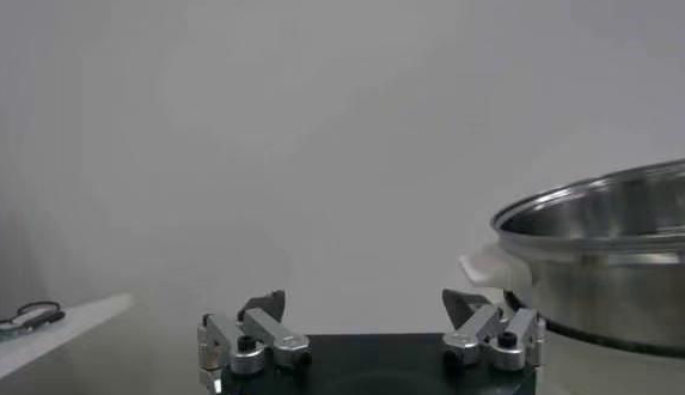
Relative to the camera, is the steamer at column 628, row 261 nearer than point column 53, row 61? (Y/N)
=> Y
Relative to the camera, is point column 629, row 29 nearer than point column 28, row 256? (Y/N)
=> Y
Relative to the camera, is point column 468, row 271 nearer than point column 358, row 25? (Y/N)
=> Y
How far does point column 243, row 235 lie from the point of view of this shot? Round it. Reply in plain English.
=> It's roughly 0.66 metres from the lens.
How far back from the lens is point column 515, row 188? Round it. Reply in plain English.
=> Somewhere near 0.63 metres.
